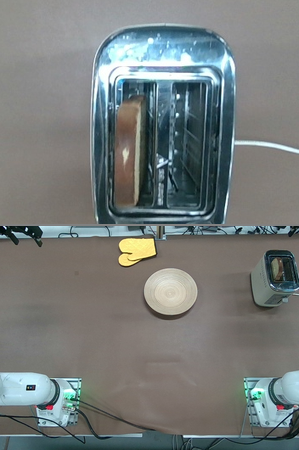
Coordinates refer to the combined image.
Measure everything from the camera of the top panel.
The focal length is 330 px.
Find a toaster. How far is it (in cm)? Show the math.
Location: (164, 86)
Opposite edges: (92, 137), (234, 137)
Size in pixels = 234 - 92 = 142 px
Real size ~ 15.2 cm
Distance = focal length * real size / size in pixels = 330 * 15.2 / 142 = 35.3 cm
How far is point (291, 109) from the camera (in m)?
0.526
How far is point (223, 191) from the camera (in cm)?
36.1
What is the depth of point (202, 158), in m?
0.364
